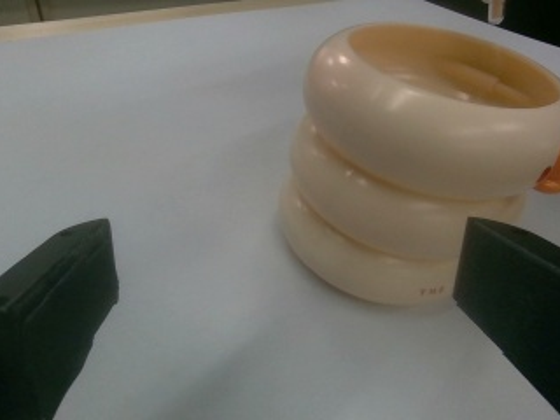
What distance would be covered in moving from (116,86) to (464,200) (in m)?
0.267

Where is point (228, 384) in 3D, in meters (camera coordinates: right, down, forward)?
(-0.021, 0.069, 0.149)

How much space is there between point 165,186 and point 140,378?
0.113 metres

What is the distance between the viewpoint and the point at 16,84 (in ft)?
0.897

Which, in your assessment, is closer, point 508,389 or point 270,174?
point 508,389

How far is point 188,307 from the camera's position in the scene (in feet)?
0.556

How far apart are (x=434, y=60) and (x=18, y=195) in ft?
0.741

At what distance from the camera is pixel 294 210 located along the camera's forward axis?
0.185m

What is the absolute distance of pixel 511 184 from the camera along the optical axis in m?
0.131

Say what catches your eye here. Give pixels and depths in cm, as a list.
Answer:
- cup (419, 165): 12.8 cm

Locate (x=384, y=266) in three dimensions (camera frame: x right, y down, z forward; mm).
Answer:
(43, 24, 163)

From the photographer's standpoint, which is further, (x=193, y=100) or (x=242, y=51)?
(x=242, y=51)

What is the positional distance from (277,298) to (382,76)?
107 mm

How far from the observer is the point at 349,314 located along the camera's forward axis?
0.598 feet

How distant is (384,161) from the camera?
133 mm

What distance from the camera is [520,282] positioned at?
2.85 inches

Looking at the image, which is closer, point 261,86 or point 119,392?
point 119,392

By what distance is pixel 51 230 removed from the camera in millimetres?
185
